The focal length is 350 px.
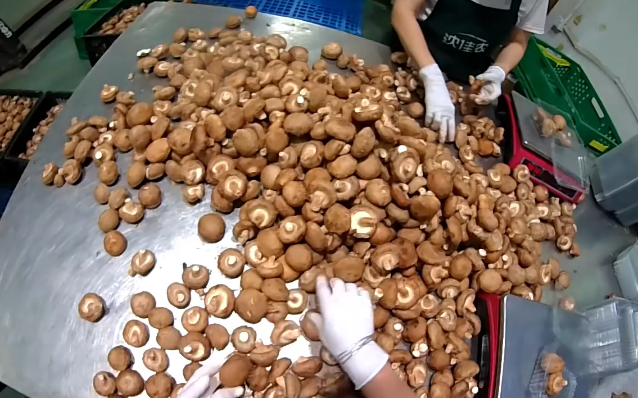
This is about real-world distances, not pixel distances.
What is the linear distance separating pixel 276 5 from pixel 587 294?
7.948ft

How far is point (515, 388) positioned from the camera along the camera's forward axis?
1.488ft

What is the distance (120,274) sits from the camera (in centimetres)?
51.6

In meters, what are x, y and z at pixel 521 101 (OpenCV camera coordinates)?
(0.584, -0.309, 0.863)

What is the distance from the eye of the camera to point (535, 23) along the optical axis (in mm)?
801

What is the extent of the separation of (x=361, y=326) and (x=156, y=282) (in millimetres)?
347

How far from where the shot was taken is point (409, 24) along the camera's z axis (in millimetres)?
811

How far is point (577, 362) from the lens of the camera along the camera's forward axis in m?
0.52

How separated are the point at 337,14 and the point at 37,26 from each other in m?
2.29

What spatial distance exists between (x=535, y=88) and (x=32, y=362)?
1.94 m

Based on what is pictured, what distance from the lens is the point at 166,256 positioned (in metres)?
0.55

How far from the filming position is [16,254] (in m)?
0.48

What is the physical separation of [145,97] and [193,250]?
414 millimetres

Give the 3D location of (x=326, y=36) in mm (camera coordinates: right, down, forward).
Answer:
(26, -495, 968)

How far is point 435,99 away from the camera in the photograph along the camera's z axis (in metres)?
0.79

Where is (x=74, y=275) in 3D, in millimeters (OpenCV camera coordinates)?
(-433, 117, 491)

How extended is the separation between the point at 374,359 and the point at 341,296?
105 mm

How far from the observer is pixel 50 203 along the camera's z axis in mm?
545
